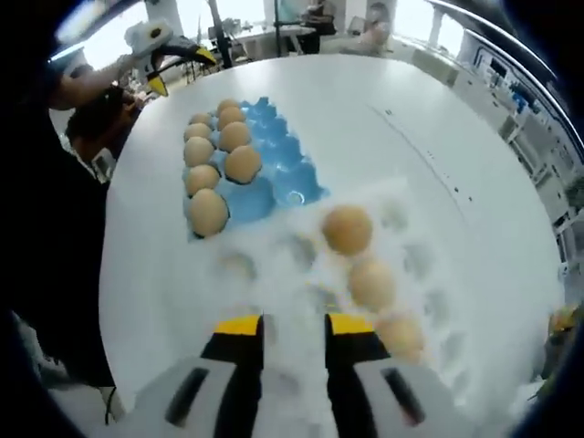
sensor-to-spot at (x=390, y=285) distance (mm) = 124
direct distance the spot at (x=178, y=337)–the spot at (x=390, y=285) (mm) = 201
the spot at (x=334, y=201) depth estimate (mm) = 171
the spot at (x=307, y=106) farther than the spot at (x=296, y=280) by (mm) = 158
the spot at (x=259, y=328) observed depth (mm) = 89
